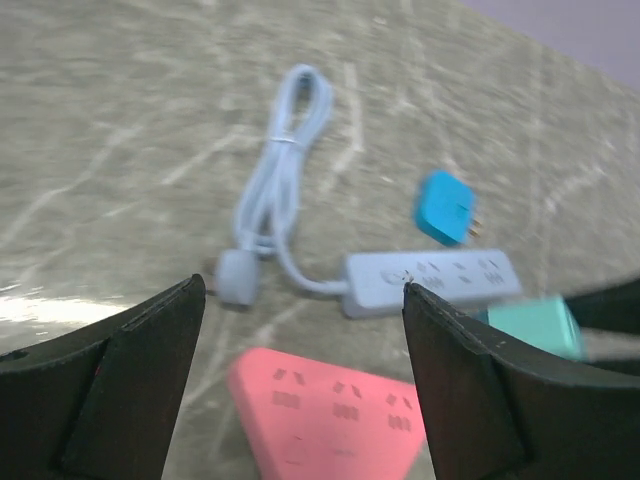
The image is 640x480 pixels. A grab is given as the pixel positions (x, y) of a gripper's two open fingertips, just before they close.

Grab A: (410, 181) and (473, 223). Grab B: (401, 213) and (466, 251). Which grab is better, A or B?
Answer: A

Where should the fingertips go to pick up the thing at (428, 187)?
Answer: [[408, 189], [470, 228]]

